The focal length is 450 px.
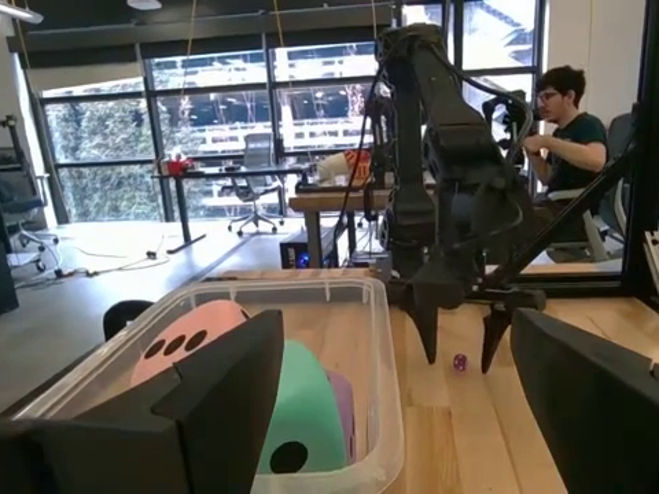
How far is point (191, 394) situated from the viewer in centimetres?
6.5

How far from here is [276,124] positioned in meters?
4.330

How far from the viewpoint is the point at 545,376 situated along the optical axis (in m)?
0.087

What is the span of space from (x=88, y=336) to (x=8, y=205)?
1851 mm

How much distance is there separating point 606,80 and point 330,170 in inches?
116.97

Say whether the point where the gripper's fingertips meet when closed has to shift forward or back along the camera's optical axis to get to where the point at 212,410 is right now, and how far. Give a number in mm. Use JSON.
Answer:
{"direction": "back", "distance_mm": 41}

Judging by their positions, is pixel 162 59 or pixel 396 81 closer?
pixel 396 81

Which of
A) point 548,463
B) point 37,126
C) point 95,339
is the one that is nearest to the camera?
point 548,463

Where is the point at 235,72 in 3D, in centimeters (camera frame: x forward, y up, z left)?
(429.4, 166.1, 88.2)

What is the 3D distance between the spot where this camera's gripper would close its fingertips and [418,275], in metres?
0.361

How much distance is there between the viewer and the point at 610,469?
68mm

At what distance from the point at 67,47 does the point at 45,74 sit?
1.181ft

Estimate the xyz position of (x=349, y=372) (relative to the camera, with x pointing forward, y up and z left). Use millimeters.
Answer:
(531, -151, -25)

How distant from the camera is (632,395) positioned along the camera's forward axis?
6.3 centimetres

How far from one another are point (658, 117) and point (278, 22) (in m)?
4.010

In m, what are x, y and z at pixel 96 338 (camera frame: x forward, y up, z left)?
(2.742, -0.546, 1.382)

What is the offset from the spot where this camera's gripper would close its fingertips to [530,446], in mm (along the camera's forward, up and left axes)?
(270, -158, -160)

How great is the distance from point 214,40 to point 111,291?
2.472 metres

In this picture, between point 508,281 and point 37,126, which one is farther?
point 37,126

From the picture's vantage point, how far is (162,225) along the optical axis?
4.647 m

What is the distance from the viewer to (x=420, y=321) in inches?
20.57

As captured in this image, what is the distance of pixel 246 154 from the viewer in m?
4.373

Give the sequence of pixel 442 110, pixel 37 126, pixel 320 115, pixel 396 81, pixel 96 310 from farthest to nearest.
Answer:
pixel 37 126 → pixel 320 115 → pixel 96 310 → pixel 396 81 → pixel 442 110

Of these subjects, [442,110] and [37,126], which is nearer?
[442,110]

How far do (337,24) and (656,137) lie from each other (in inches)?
155.01

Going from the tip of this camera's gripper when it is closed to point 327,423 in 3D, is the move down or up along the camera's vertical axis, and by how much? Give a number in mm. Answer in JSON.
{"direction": "down", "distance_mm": 65}

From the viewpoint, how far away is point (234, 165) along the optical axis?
4451mm
